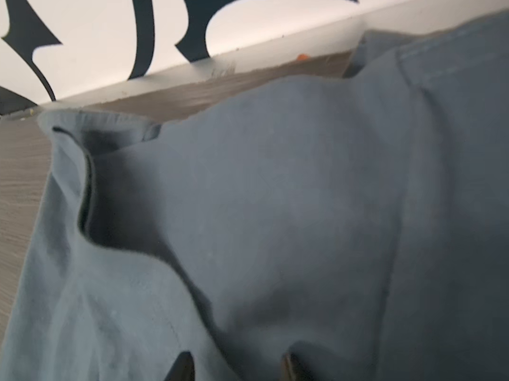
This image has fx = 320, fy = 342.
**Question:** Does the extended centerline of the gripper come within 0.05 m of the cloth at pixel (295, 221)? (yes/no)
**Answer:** Yes

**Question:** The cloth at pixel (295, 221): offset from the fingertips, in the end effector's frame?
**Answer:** 0.019 m right, 0.030 m up, 0.029 m forward

